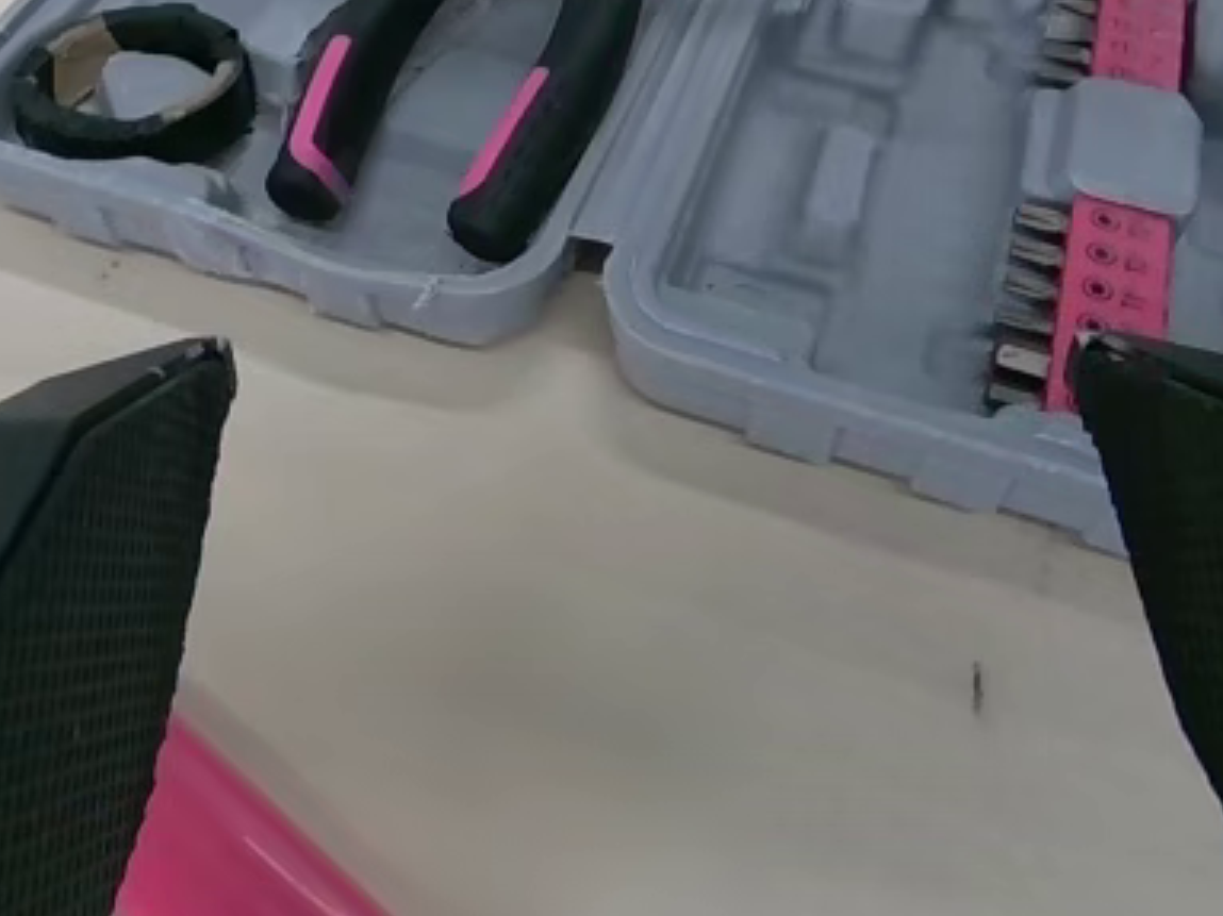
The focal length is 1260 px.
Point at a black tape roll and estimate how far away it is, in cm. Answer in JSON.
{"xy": [55, 78], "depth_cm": 24.0}
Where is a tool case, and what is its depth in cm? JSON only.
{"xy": [806, 173], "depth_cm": 22.3}
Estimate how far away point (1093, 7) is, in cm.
24.8
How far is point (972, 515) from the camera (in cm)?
19.2
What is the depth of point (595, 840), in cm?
16.4
